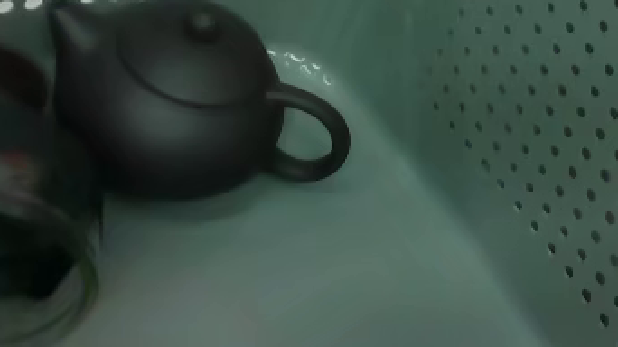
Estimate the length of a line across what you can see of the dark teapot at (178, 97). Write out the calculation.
Real size ≈ 8.9 cm
Edge pixels: (54, 99), (311, 95)
Apparent size = √((311 − 54)² + (99 − 95)²) = 257 px
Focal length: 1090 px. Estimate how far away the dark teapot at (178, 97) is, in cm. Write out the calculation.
Distance = focal length × real size / apparent size = 1090 × 8.9 / 257 = 37.7 cm
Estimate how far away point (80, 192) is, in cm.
33.4
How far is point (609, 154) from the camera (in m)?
0.359
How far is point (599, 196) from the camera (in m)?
0.366
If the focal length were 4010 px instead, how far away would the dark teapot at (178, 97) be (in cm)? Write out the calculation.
Distance = focal length × real size / apparent size = 4010 × 8.9 / 257 = 138.9 cm
